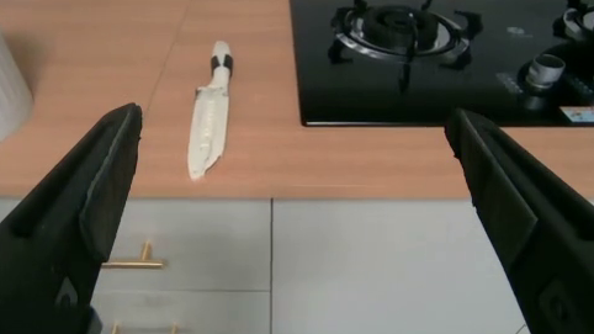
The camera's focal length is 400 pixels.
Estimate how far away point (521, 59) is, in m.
0.641
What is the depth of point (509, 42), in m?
0.689
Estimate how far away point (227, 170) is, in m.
0.453
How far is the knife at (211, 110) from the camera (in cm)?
52.2
